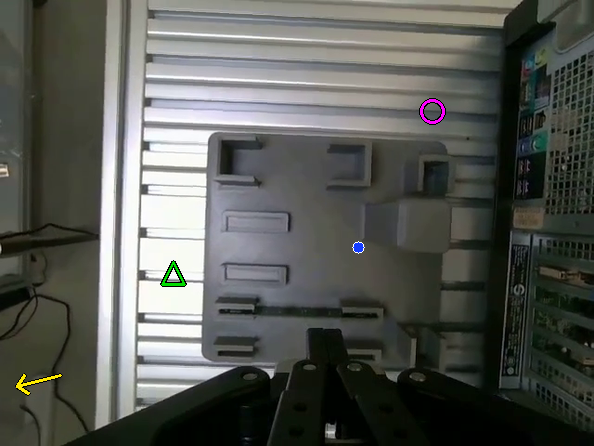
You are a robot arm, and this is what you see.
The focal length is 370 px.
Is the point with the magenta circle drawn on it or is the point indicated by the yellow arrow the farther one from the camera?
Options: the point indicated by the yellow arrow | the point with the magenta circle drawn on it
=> the point indicated by the yellow arrow
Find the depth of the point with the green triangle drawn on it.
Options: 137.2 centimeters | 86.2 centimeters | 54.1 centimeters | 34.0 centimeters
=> 34.0 centimeters
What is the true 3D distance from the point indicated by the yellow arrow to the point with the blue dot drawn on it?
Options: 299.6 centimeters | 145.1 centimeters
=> 145.1 centimeters
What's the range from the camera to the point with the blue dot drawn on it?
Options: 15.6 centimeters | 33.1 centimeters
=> 33.1 centimeters
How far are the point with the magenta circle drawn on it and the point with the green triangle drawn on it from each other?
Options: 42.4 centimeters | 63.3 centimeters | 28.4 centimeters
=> 28.4 centimeters
